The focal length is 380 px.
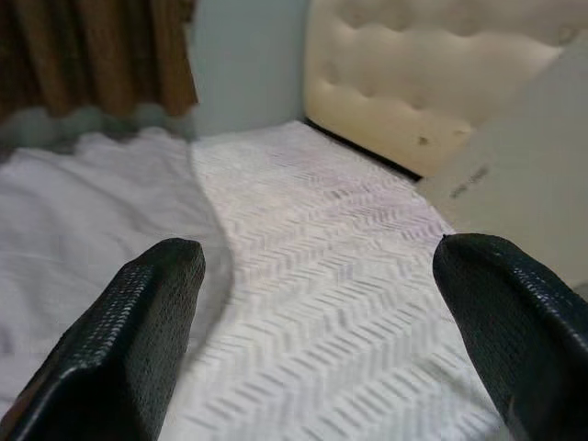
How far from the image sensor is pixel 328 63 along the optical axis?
1.00 m

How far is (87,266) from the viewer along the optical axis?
21.07 inches

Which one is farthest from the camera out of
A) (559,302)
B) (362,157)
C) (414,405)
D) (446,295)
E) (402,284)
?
(362,157)

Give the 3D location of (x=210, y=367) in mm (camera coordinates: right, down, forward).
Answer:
(-98, 164, 418)

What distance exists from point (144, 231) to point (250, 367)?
315 mm

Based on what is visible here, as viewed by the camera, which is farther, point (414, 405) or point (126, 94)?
point (126, 94)

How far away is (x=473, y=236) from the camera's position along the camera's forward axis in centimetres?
9.2

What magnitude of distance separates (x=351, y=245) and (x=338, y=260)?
1.92 inches

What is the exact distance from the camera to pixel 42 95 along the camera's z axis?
2.675 feet

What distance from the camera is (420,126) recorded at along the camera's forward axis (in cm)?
79.0

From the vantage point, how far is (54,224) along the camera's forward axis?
2.066 ft

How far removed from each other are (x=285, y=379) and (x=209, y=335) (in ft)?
0.37

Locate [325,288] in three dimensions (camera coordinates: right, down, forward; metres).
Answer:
(0.040, 0.097, 0.536)

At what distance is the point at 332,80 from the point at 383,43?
197mm

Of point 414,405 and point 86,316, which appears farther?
point 414,405

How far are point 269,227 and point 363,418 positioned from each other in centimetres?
38.0

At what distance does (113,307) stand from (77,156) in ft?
3.12

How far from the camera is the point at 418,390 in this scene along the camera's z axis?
40.4 centimetres

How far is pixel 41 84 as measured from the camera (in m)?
0.80

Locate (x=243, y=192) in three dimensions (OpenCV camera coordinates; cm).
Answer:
(-11.8, -6.2, 80.3)

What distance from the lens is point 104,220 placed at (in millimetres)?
634

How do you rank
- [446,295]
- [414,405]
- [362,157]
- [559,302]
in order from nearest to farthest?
[559,302], [446,295], [414,405], [362,157]
